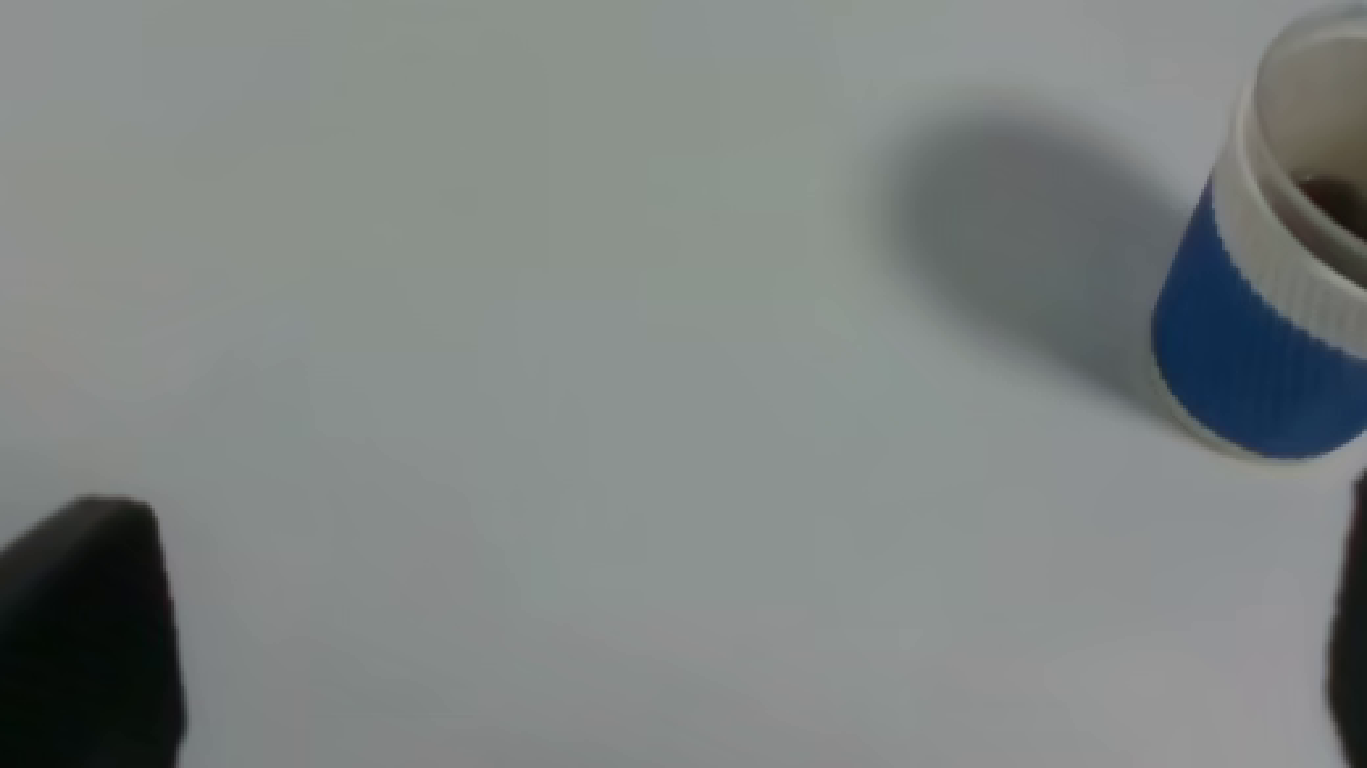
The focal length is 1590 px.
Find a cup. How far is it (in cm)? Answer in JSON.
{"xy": [1326, 285], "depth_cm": 29.6}
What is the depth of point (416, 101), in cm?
42.1
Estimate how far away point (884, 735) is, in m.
0.317
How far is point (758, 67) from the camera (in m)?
0.436
